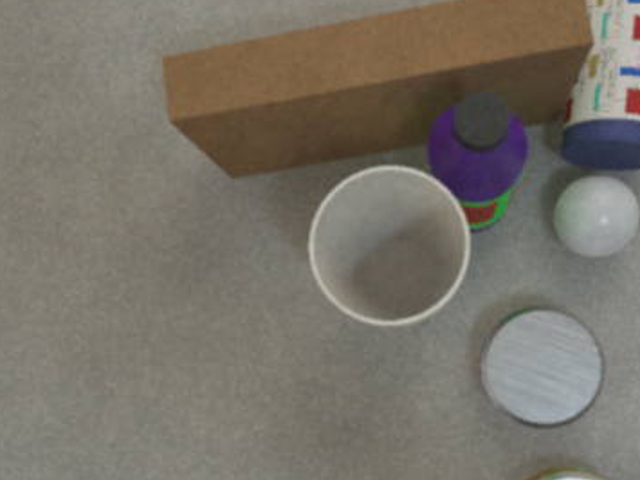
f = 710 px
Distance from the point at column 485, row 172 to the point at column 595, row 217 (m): 0.111
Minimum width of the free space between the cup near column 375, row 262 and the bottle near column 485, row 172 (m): 0.007
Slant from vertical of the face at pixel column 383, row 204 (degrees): 6
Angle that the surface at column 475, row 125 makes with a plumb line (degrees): 90
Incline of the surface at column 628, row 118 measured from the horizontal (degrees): 2
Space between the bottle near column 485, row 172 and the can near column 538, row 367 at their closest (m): 0.066
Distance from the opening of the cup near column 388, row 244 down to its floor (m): 0.140
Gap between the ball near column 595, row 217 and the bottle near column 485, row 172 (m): 0.032
